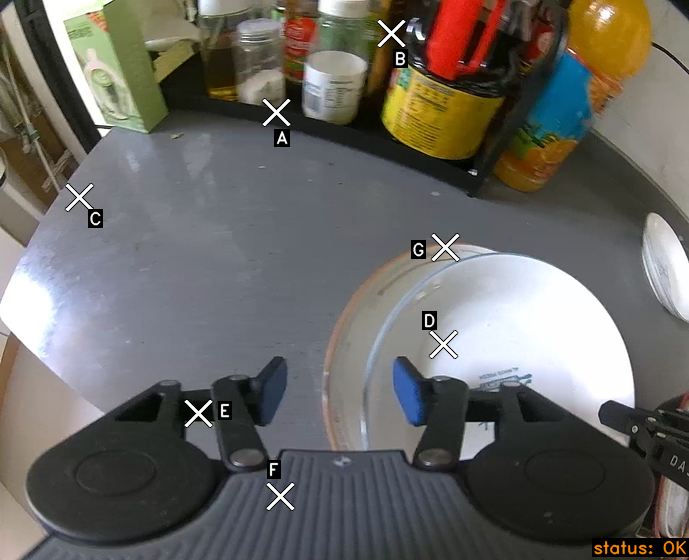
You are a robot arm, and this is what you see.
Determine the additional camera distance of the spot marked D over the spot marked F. 15.5 cm
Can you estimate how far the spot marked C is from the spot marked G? 36.8 cm
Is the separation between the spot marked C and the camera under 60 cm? yes
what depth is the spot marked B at 21.8 cm
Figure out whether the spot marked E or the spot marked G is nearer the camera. the spot marked E
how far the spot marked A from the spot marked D 25.8 cm
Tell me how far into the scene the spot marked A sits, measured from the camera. 27.7 cm
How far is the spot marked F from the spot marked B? 31.7 cm
